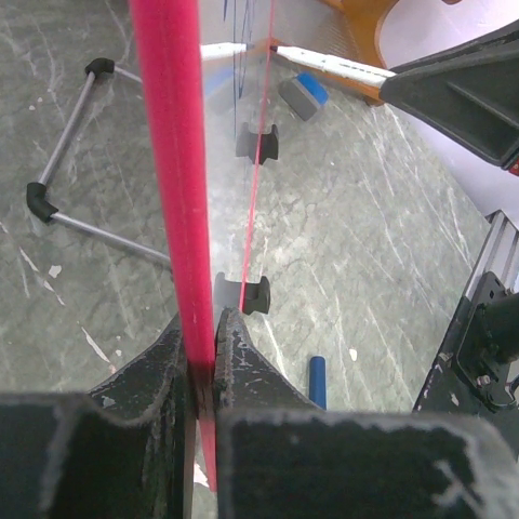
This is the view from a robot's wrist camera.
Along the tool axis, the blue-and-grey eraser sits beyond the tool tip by 369 mm.
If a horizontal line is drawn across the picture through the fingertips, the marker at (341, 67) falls above it.
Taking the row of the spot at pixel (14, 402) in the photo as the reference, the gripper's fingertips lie above it.
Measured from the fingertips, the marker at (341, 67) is 194 mm away.
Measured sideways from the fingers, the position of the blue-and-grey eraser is 79 mm right.
